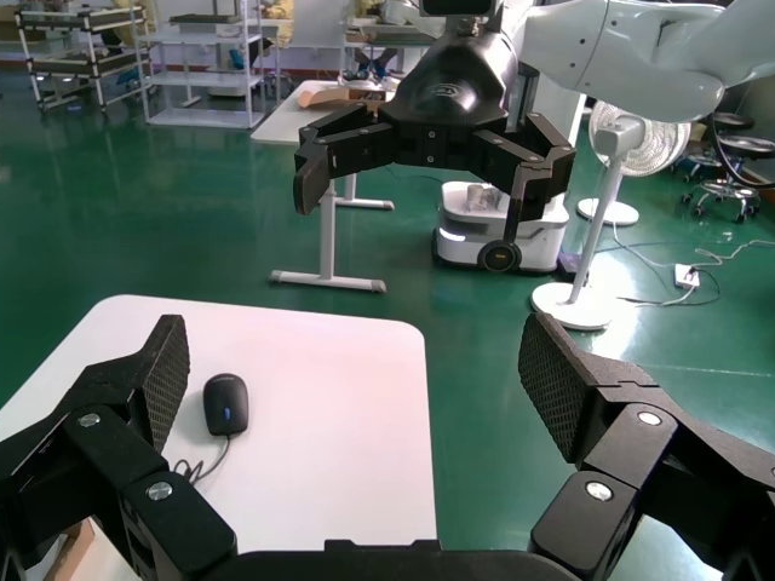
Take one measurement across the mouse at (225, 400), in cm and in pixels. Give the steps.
Real size ≈ 7.6 cm
Edge pixels: (223, 374), (229, 434)
Size in the image = √((229 - 223)² + (434 - 374)²) = 60 px
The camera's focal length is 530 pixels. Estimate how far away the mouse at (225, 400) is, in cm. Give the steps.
Depth = focal length · real size / size in the image = 530 · 7.6 / 60 = 67.1 cm
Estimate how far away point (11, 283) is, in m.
2.381
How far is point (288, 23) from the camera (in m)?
4.347
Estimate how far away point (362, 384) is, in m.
0.749
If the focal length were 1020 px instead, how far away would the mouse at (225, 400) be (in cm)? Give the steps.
Depth = focal length · real size / size in the image = 1020 · 7.6 / 60 = 129.2 cm
